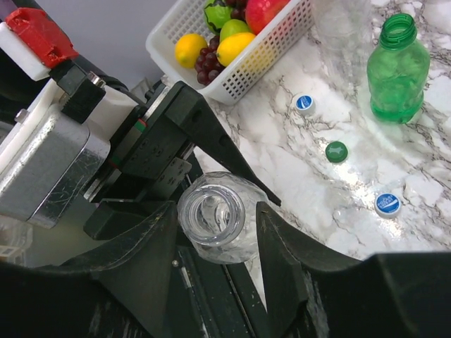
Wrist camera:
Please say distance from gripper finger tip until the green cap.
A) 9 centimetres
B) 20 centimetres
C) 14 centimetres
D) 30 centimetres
D)

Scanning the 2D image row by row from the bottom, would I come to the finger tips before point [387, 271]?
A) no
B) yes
A)

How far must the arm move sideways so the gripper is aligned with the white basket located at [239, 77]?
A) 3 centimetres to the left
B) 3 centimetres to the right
B)

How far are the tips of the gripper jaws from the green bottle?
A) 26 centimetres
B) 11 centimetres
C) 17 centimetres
A)

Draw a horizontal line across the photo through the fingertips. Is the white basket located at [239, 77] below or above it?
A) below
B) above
B)

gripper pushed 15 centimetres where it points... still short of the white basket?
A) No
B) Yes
B)

